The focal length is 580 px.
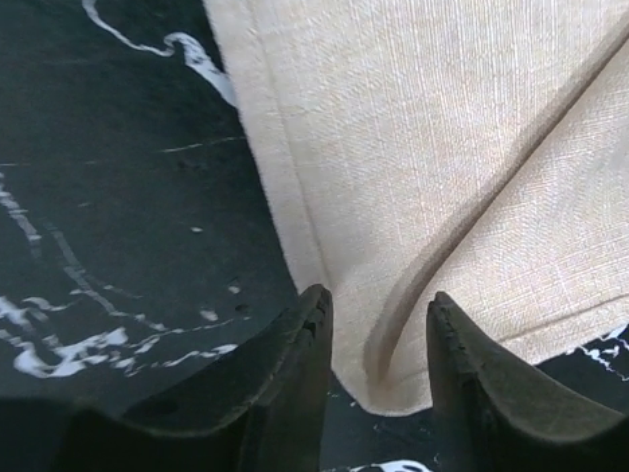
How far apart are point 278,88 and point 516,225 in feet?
0.275

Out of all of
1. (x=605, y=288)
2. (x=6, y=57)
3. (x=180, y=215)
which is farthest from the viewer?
(x=605, y=288)

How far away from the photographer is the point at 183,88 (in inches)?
5.65

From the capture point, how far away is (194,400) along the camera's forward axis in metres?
0.079

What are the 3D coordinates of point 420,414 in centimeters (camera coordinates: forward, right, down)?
(22.5, 4.2, 7.0)

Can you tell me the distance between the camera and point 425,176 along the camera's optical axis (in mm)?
163

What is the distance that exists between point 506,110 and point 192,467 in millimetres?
135

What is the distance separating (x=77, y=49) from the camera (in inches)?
5.34

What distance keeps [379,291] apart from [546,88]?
0.253 feet

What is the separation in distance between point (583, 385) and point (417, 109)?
0.151 meters

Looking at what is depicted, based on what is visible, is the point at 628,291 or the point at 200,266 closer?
the point at 200,266

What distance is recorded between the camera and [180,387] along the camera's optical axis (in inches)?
3.41

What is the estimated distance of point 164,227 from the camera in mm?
163

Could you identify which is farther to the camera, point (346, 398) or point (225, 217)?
point (346, 398)

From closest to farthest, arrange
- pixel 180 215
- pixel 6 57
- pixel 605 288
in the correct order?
pixel 6 57 < pixel 180 215 < pixel 605 288

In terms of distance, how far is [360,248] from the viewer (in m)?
0.170

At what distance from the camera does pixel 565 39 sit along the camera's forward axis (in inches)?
5.75

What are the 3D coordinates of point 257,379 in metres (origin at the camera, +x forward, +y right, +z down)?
(0.088, -0.008, 0.021)

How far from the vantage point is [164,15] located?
13.4 centimetres

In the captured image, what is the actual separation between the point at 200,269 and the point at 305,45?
0.072m

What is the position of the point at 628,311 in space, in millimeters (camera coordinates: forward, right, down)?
(207, 119, 29)
